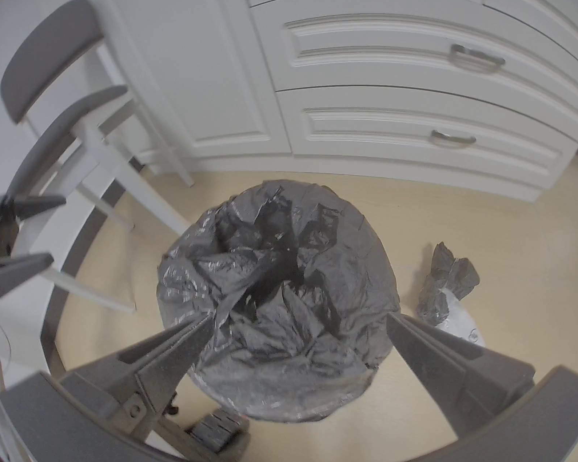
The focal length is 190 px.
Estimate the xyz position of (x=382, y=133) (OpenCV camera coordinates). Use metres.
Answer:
(0.215, -0.223, 0.372)

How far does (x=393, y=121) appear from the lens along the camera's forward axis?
13.24 inches

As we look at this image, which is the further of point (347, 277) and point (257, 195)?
point (257, 195)

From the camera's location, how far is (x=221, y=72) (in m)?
0.333

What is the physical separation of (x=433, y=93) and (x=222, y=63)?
0.443m

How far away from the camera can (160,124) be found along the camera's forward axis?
0.512 m

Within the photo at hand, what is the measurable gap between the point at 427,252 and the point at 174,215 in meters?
0.547

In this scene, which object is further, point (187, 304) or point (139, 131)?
point (139, 131)

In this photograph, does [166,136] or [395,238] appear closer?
[395,238]

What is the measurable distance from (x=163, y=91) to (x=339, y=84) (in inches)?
18.89

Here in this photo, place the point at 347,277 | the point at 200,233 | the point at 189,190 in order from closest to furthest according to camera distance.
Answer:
the point at 347,277, the point at 200,233, the point at 189,190

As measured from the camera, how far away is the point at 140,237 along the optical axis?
60.8 cm

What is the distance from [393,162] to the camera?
0.434 meters

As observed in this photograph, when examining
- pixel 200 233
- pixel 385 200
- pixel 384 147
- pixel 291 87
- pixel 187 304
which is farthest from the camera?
pixel 385 200

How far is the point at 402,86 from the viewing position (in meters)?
0.263

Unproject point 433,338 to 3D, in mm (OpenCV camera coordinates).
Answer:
(54, 41, 54)

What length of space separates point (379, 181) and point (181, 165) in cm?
67.6

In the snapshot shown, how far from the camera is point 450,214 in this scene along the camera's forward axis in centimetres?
38.8

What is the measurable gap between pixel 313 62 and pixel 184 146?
20.68 inches

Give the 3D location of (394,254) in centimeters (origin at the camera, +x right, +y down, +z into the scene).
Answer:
(23.4, 5.4, 38.3)

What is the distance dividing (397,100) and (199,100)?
48.3 cm

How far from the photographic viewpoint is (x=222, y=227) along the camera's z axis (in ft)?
0.751

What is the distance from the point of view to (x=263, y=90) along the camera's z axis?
0.358m
